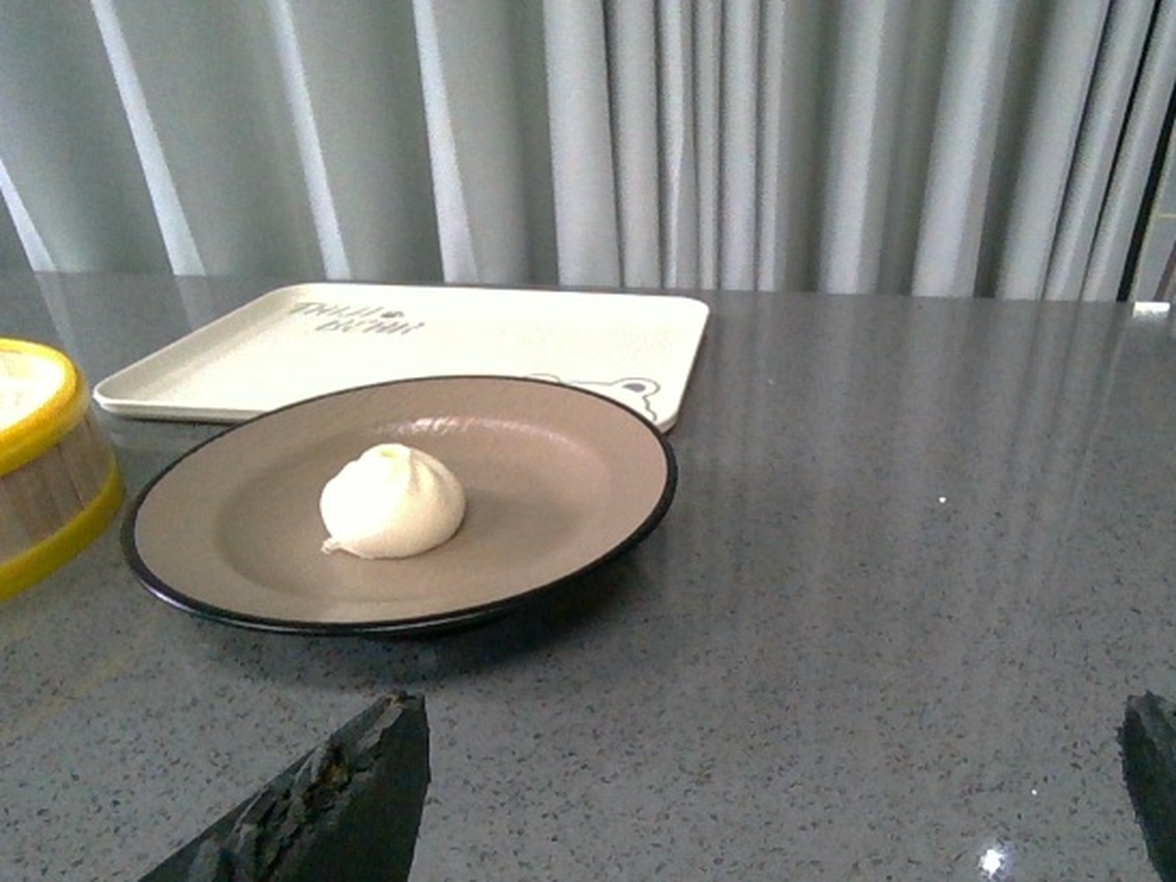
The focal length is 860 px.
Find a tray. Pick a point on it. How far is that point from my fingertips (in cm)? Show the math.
Where the fingertips would meet: pixel (754, 717), depth ≈ 10.0 cm
Tray: pixel (307, 342), depth ≈ 65.8 cm
Ahead = object depth - fingertip depth = 65.8 - 10.0 = 55.8 cm
Right of the fingertips ≈ -30.2 cm
Down from the fingertips ≈ -16.4 cm
Straight-line distance = √(ahead² + right² + down²) = √(55.8² + (-30.2)² + (-16.4)²) = 65.5 cm
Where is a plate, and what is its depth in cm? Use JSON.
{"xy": [569, 477], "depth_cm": 41.5}
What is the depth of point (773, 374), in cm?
61.4
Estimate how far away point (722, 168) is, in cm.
74.5
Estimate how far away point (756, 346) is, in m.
0.669
